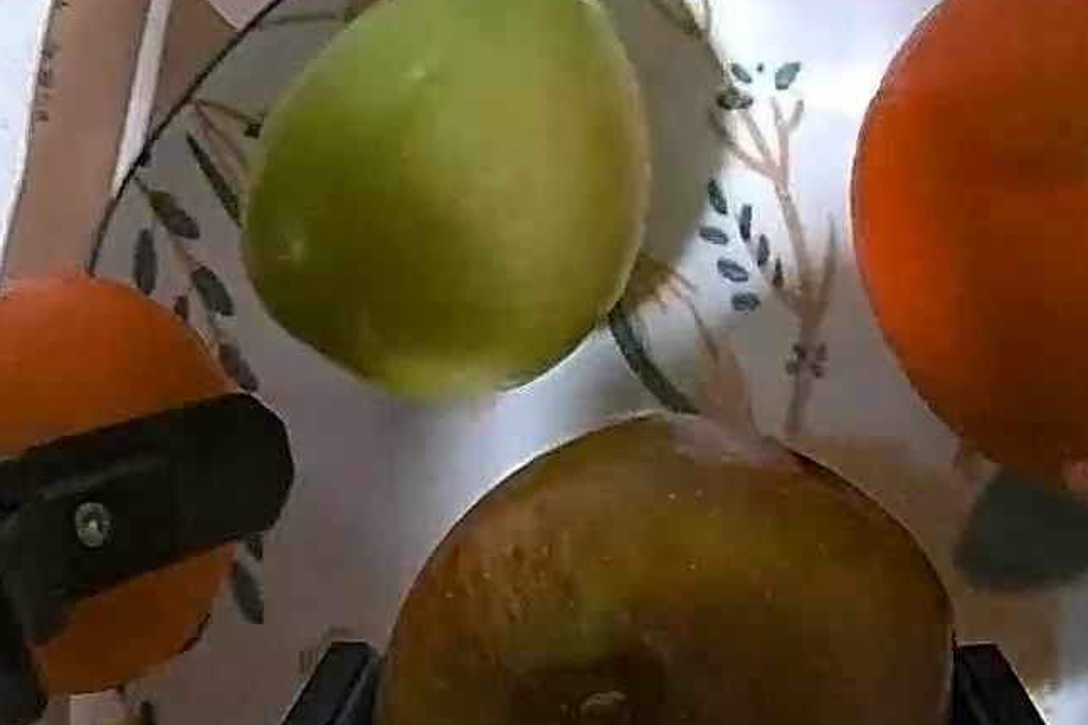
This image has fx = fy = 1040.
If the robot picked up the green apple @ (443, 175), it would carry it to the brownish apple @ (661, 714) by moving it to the right in the frame.
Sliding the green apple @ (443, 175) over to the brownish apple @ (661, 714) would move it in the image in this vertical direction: down.
